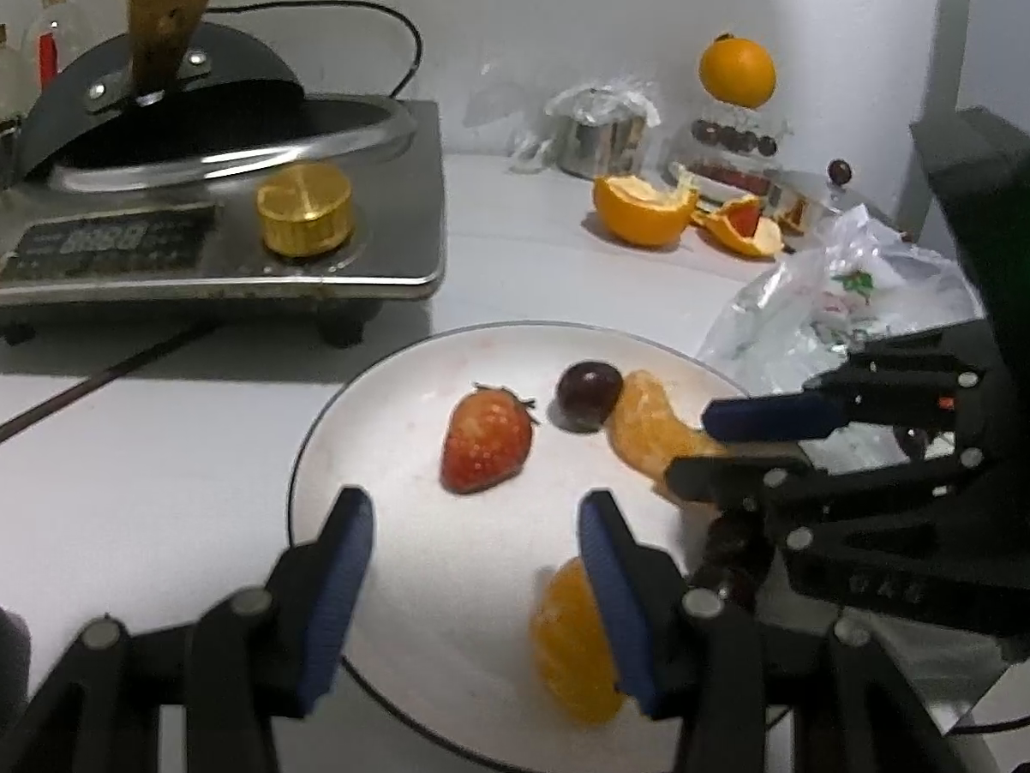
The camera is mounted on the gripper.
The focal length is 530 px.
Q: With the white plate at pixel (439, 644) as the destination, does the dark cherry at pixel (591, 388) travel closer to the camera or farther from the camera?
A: Closer
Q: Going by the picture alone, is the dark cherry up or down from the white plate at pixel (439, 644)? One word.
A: Up
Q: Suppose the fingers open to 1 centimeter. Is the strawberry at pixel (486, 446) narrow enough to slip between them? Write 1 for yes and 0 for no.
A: 0
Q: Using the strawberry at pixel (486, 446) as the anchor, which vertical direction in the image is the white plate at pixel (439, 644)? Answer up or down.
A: Down
